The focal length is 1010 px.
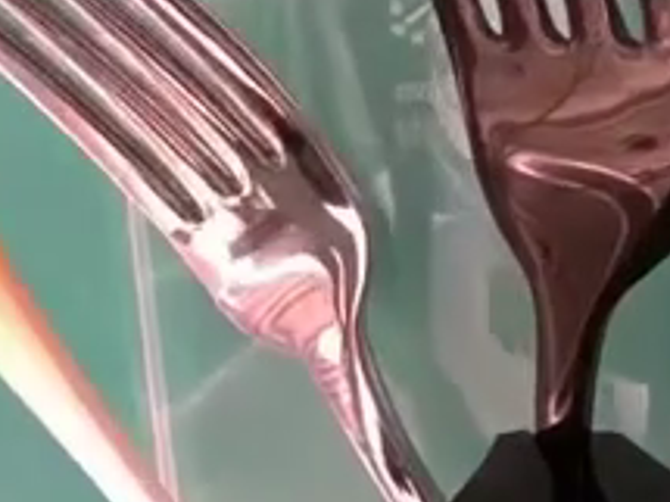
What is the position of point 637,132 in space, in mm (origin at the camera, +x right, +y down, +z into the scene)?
(32, -13, 104)

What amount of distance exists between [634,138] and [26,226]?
0.122 m

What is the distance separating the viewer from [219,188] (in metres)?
0.149

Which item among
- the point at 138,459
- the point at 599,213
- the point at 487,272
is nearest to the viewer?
the point at 599,213

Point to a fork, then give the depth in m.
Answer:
(540, 79), 0.109 m

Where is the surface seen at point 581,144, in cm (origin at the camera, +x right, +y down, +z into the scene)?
(2.6, -1.1, 10.6)

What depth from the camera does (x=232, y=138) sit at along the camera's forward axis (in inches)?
5.84

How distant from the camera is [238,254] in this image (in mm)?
151

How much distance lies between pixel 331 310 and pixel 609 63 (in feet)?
0.201

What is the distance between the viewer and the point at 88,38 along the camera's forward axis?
5.98 inches

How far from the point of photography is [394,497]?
0.154 m

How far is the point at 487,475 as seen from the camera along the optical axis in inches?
3.62

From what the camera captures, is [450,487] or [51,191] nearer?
[450,487]

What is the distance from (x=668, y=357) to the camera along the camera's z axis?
13.9 cm

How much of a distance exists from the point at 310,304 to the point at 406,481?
0.102ft

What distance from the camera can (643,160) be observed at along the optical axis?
10.4cm

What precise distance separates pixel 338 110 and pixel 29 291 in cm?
6.9

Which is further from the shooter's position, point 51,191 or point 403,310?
point 51,191
